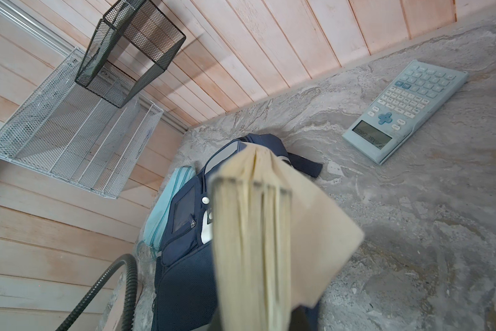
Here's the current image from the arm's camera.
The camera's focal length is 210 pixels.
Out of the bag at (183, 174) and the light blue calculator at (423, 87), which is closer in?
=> light blue calculator
